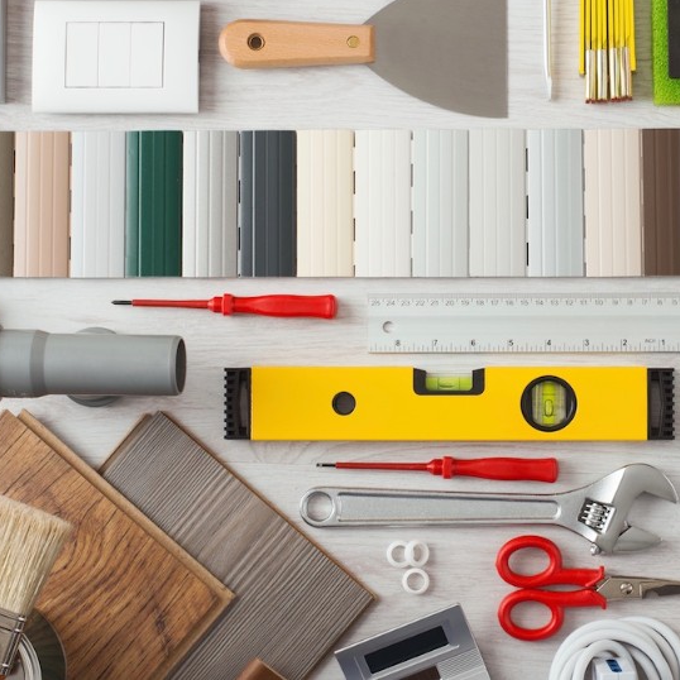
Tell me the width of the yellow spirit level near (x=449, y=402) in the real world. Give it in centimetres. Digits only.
4.3
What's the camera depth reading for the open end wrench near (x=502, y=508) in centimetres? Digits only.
84.4
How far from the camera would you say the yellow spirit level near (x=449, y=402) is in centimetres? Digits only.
84.6
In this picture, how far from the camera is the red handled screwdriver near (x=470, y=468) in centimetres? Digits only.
84.1
